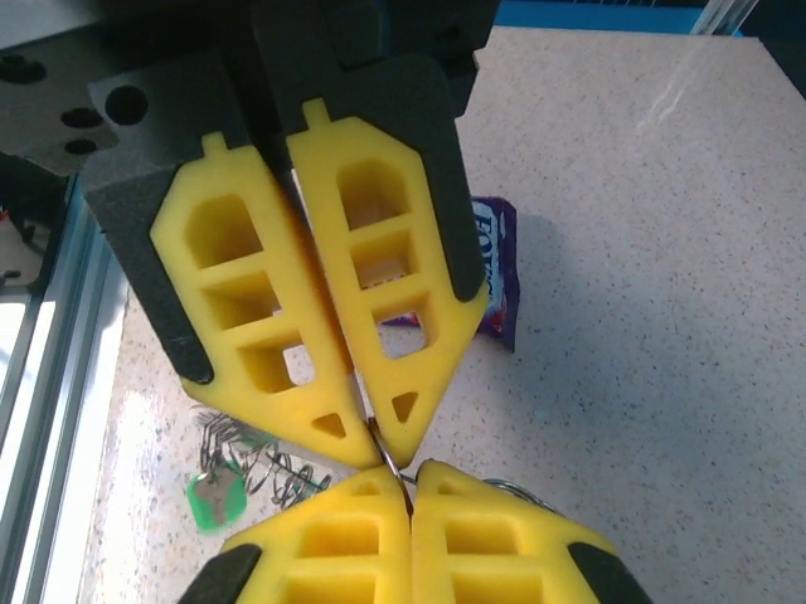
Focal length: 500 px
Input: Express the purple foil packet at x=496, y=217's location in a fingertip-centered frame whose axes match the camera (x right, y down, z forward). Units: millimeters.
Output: [72, -106, 299]
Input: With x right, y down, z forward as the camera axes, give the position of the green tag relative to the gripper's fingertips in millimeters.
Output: [-113, 76, 198]
